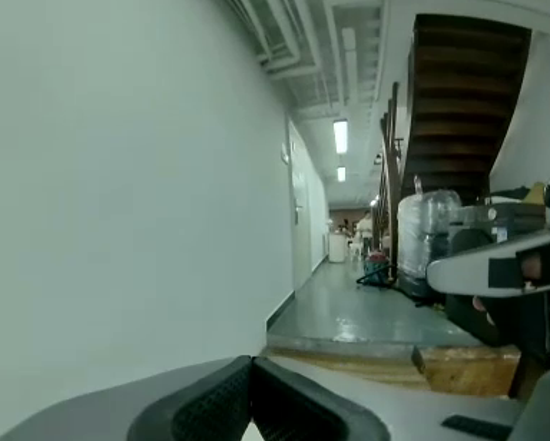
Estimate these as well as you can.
Q: Tell me which of point (305,334) and point (235,267) is more distant from the lens. Tell me briefly.
A: Point (305,334) is the farther one.
Q: Determine whether point (446,224) is positioned farther from the camera than point (247,148).
A: yes
Q: Distance of point (222,288) from camera < 200 cm?
A: yes
Q: Now find how far point (235,267) is from point (247,148). Report lengths in cm. No need to be exact. Tell me briefly.
A: They're about 75 cm apart.
